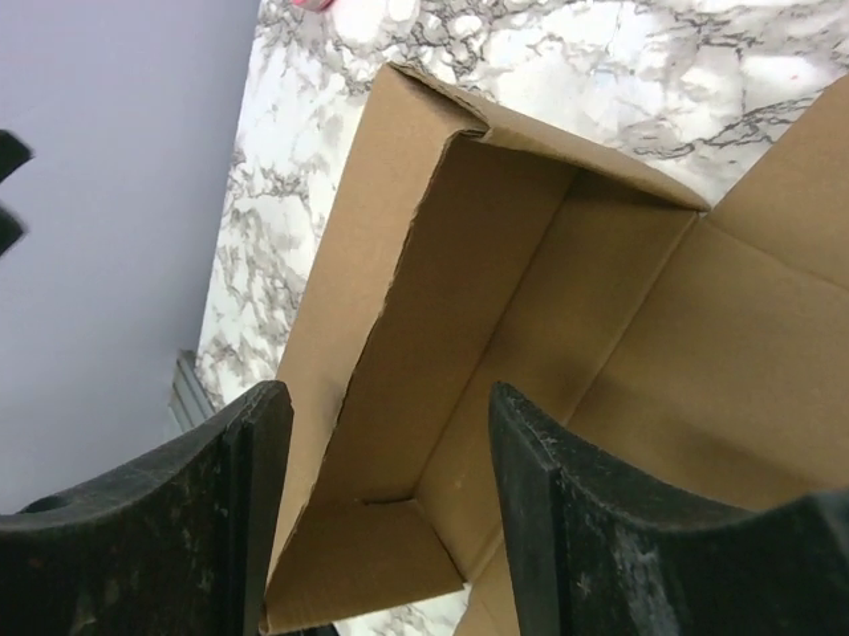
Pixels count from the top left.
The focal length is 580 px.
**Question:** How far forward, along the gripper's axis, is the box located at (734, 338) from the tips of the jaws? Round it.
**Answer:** Around 2 centimetres to go.

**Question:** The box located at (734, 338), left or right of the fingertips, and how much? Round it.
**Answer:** That's 10 centimetres to the right.

